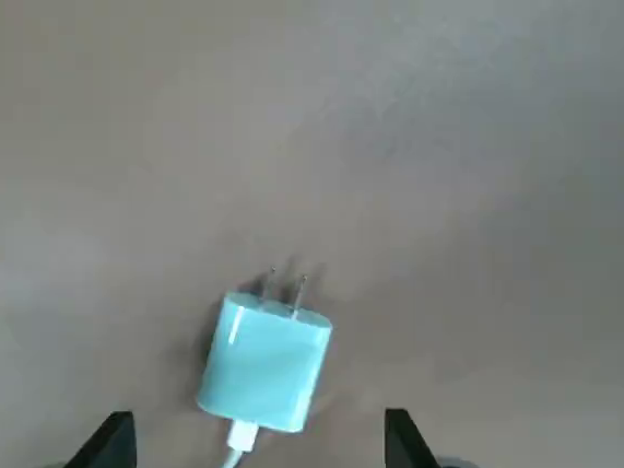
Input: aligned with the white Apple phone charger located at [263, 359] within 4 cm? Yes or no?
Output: Yes
